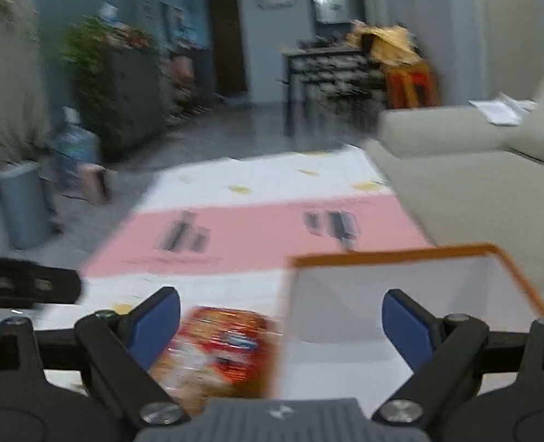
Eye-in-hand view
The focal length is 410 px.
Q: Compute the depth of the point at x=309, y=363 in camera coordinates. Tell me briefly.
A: Depth: 0.38 m.
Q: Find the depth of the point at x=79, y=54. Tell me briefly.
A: The camera is 2.58 m from the point at x=79, y=54.
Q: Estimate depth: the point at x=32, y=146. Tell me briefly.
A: 1.94 m.
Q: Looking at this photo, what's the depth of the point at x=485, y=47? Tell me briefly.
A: 2.15 m from the camera.
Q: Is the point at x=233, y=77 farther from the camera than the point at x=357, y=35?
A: yes
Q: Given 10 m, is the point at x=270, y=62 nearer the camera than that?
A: yes
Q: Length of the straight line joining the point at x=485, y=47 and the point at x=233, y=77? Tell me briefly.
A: Somewhere around 3.48 m.
